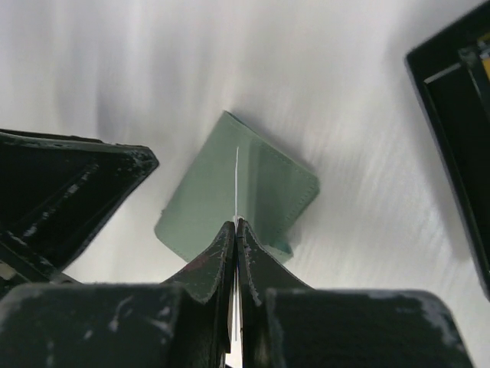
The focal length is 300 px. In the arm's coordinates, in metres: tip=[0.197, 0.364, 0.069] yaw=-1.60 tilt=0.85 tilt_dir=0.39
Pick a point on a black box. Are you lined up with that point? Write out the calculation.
Black box: pixel (459, 115)
Spot straight below the gripper: (266, 211)
Error right in the image ~ 0.091 m
Error up in the image ~ 0.054 m
Image right, in the arm's axes = (cos(yaw), sin(yaw)) = (cos(-1.60), sin(-1.60)) = (-0.029, -1.000)
Image up, in the arm's axes = (-sin(yaw), cos(yaw)) = (1.000, -0.029)
Move = error right * image right + error up * image up = 0.091 * (-0.029, -1.000) + 0.054 * (1.000, -0.029) = (0.051, -0.093) m
New position = tip + move = (0.197, 0.364) + (0.051, -0.093) = (0.248, 0.271) m
Distance to move = sqrt(0.051**2 + (-0.093)**2) = 0.106 m
Lined up (within 0.02 m)? 0.106 >= 0.02, so no
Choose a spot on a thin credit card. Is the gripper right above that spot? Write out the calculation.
Thin credit card: pixel (236, 180)
Spot straight below the gripper: (266, 211)
Error right in the image ~ -0.022 m
Error up in the image ~ 0.018 m
Image right, in the arm's axes = (cos(yaw), sin(yaw)) = (cos(-1.60), sin(-1.60)) = (-0.029, -1.000)
Image up, in the arm's axes = (-sin(yaw), cos(yaw)) = (1.000, -0.029)
Move = error right * image right + error up * image up = -0.022 * (-0.029, -1.000) + 0.018 * (1.000, -0.029) = (0.019, 0.021) m
New position = tip + move = (0.197, 0.364) + (0.019, 0.021) = (0.216, 0.385) m
Distance to move = sqrt(0.019**2 + 0.021**2) = 0.028 m
Lined up (within 0.02 m)? 0.028 >= 0.02, so no
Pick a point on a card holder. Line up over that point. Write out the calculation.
Card holder: pixel (230, 199)
Spot straight below the gripper: (266, 211)
Error right in the image ~ -0.025 m
Error up in the image ~ 0.006 m
Image right, in the arm's axes = (cos(yaw), sin(yaw)) = (cos(-1.60), sin(-1.60)) = (-0.029, -1.000)
Image up, in the arm's axes = (-sin(yaw), cos(yaw)) = (1.000, -0.029)
Move = error right * image right + error up * image up = -0.025 * (-0.029, -1.000) + 0.006 * (1.000, -0.029) = (0.007, 0.025) m
New position = tip + move = (0.197, 0.364) + (0.007, 0.025) = (0.204, 0.389) m
Distance to move = sqrt(0.007**2 + 0.025**2) = 0.026 m
Already lined up (within 0.02 m)? 0.026 >= 0.02, so no
